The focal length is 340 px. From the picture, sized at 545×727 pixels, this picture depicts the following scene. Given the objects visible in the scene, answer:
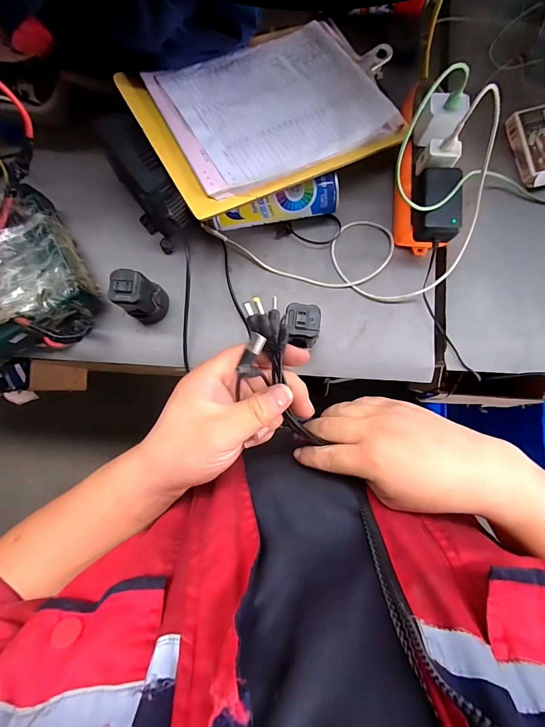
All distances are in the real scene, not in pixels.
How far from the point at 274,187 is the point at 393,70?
10.05 inches

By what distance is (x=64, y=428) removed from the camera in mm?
1777

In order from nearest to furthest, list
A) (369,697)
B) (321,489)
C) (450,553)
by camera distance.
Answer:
(369,697), (450,553), (321,489)

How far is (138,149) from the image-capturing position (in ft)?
1.238

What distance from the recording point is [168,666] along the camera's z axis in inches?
6.59

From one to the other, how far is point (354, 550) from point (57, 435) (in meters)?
1.934

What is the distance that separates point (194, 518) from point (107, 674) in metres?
0.100

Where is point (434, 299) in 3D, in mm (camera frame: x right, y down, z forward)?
(215, -85, 451)

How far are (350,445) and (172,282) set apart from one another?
1.069ft

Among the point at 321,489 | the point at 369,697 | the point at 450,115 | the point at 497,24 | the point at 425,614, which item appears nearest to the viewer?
the point at 369,697

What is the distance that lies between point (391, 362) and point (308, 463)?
0.675 ft

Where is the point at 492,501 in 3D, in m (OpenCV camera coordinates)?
(0.161, 0.102, 0.249)

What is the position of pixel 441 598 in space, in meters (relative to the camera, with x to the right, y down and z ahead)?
(0.101, 0.140, 0.203)

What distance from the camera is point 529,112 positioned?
44.4 cm

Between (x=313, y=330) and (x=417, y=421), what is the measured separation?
0.145 meters

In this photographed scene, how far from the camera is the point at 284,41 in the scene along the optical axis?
1.420ft

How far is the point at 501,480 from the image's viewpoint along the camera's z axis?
0.250m

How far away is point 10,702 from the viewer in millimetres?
168

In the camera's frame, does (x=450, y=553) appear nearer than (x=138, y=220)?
Yes

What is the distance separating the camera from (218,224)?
0.436 meters

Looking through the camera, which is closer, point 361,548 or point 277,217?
point 361,548

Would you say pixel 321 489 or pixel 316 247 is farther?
pixel 316 247

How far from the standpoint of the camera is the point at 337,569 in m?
0.237
